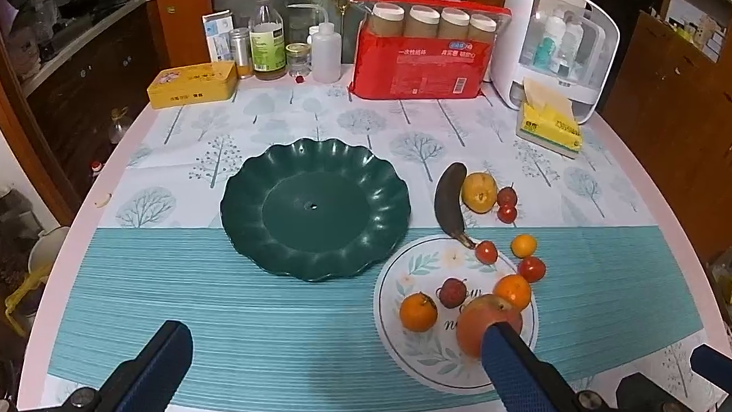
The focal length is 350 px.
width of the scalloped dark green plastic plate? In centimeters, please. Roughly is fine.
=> 24
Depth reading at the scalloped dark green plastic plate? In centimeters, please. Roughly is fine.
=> 45
